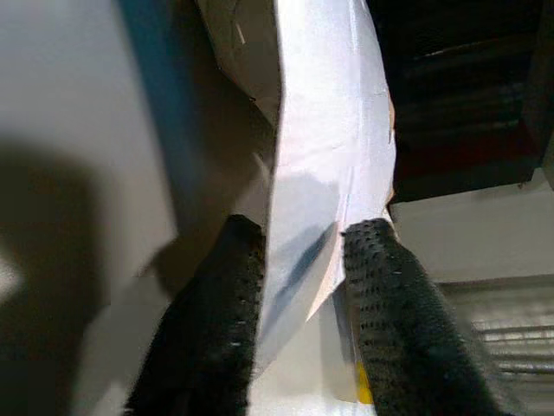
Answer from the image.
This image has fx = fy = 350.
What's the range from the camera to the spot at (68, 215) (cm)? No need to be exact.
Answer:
around 7 centimeters
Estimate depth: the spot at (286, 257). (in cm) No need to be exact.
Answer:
around 9 centimeters
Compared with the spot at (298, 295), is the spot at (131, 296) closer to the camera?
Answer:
yes
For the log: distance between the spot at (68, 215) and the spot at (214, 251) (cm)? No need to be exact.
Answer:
around 3 centimeters
